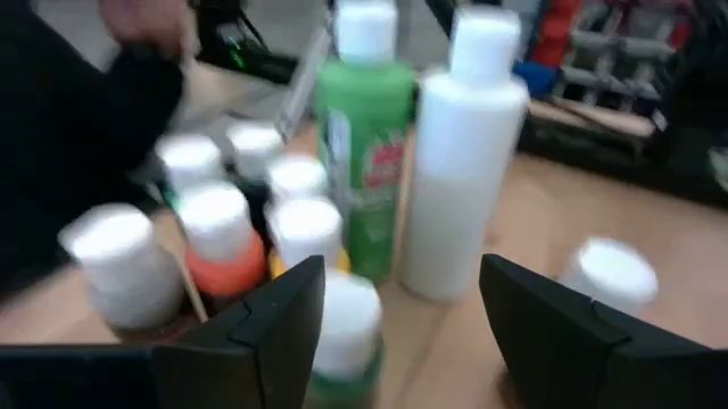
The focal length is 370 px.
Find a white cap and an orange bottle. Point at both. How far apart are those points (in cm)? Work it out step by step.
White cap: pixel (349, 335), depth ≈ 10.9 cm
Orange bottle: pixel (223, 255), depth ≈ 15.3 cm
Difference across the image ≈ 5.7 cm
Depth difference = 15.3 - 10.9 = 4.4 cm
Distance = √(difference across the image² + depth difference²) = √(5.7² + 4.4²) = 7.2 cm
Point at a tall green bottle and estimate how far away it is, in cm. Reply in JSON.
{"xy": [365, 89], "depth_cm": 16.6}
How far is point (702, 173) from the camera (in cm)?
32.5
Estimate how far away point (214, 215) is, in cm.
14.7
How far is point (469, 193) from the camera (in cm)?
18.4
